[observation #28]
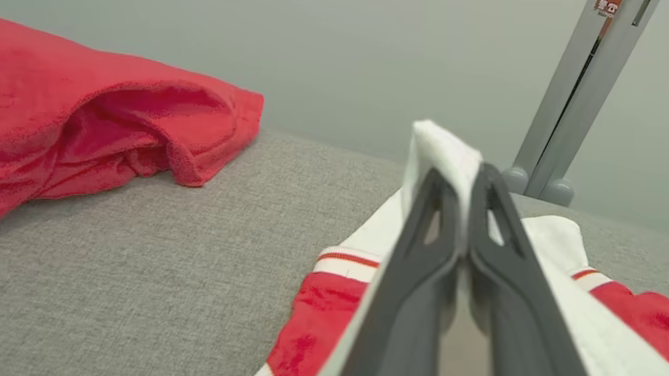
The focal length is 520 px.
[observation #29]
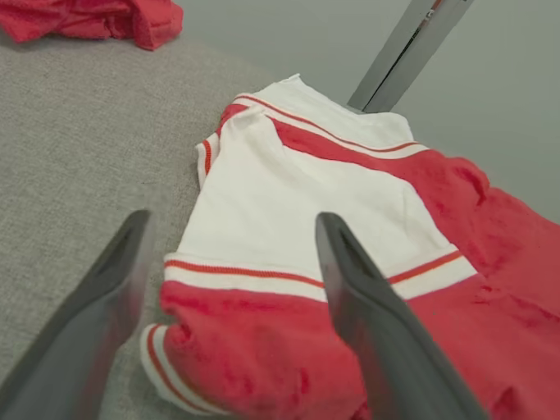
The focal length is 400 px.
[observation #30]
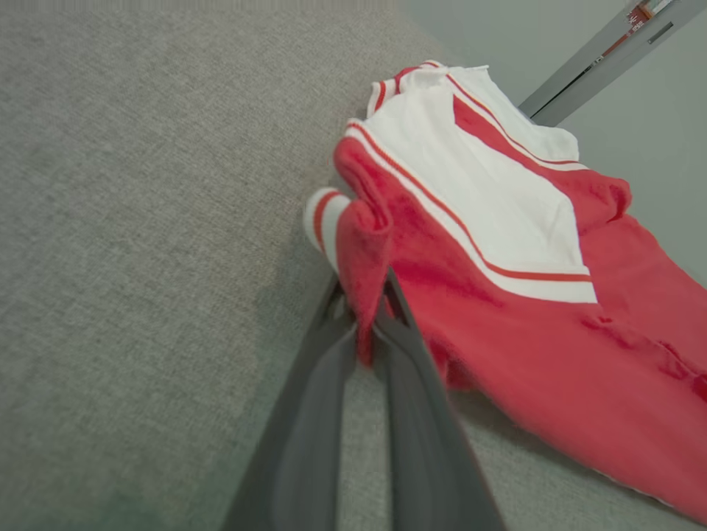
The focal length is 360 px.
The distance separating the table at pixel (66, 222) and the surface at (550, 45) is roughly 26.8in.
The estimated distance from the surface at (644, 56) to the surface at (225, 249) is 27.5in.
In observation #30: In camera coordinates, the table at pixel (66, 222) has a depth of 4.0in.
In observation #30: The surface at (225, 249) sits 4.8in from the camera.
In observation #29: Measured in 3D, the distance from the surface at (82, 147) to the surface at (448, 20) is 24.2in.
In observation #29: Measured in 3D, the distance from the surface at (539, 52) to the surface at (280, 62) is 15.4in.
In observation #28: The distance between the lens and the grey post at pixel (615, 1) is 20.6in.
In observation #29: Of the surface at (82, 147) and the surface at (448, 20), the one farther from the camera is the surface at (448, 20).
